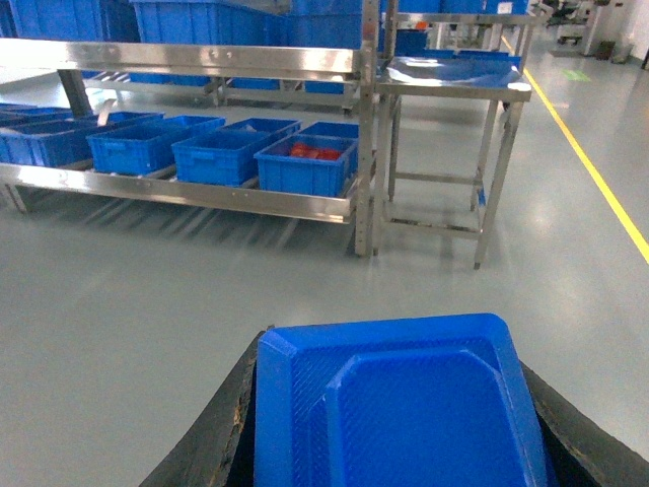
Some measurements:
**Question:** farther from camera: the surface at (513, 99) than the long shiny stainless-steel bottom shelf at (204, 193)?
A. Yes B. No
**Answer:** B

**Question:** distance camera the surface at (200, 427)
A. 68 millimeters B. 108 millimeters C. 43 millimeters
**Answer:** A

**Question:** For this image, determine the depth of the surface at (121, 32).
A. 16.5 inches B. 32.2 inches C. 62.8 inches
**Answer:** C

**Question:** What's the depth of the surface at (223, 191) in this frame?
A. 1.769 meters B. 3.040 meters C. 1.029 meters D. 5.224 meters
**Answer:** A

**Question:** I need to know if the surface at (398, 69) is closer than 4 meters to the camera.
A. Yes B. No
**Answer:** A

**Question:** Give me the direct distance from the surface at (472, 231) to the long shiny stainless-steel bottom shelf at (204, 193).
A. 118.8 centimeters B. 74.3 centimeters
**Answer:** A

